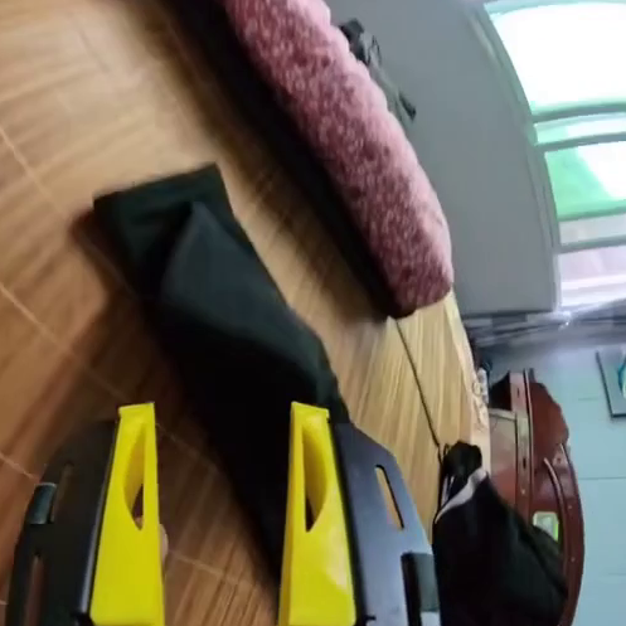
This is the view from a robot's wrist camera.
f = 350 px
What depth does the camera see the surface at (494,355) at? Around 2.643 meters.
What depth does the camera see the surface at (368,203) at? Around 0.482 meters.
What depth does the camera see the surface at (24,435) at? Around 0.129 meters.
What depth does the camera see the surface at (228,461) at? Around 0.247 meters.
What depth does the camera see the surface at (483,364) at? Around 2.448 meters.
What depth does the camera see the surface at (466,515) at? Around 0.907 meters.
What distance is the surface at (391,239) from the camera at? Around 0.515 meters.
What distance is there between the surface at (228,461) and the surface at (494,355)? Around 2.816 meters.
